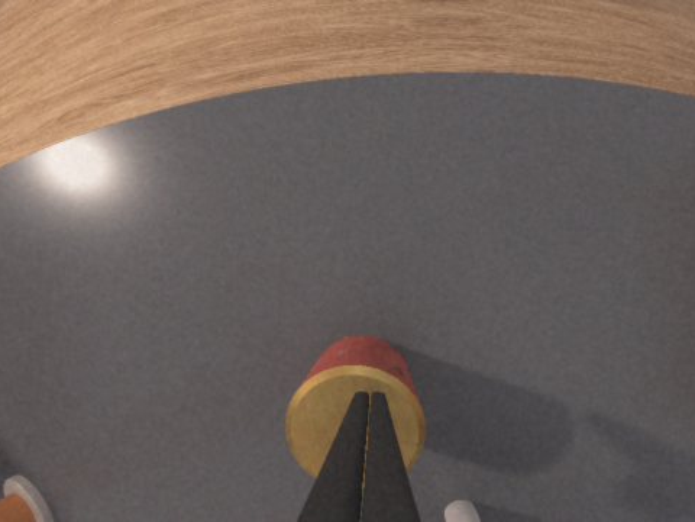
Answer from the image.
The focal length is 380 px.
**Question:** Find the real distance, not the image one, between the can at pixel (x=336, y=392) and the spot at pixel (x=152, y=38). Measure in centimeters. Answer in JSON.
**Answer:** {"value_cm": 163.0}

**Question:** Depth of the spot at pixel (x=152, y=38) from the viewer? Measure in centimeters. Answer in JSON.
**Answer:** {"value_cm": 122.0}

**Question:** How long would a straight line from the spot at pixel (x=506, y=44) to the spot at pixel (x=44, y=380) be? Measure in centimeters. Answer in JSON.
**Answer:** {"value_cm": 150.2}

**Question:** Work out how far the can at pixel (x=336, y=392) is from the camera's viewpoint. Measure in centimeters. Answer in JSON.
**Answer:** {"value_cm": 18.0}

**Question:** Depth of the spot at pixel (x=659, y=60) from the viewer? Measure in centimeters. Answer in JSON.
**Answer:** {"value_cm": 105.7}

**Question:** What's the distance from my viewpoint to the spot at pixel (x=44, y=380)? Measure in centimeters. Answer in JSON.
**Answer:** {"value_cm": 31.4}

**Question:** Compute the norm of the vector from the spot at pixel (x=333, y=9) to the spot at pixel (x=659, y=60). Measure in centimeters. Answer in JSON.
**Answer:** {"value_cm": 138.9}

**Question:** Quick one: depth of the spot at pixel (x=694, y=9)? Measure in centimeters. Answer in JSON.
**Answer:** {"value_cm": 104.3}

